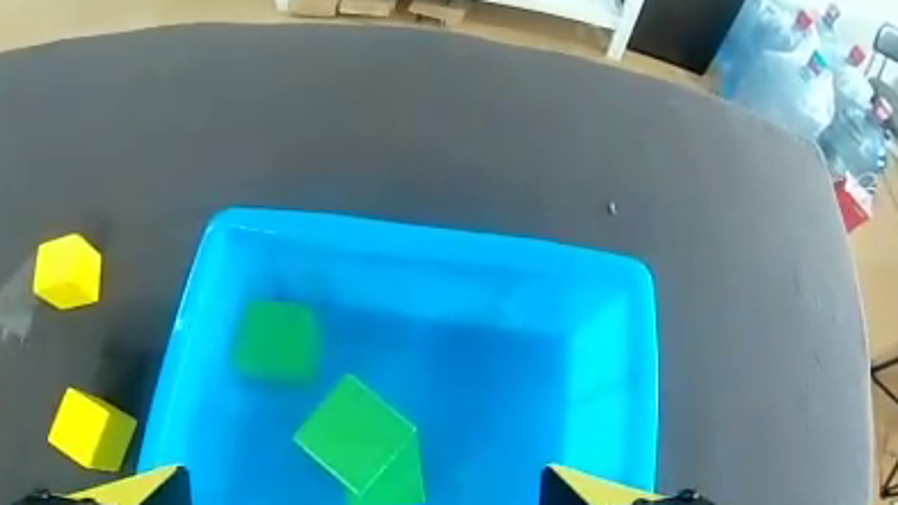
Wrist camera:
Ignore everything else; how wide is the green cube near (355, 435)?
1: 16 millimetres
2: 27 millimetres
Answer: 2
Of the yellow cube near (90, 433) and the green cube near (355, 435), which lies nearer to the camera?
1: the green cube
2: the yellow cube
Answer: 1
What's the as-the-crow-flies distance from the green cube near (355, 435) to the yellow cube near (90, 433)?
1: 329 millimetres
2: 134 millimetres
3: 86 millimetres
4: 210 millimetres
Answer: 2
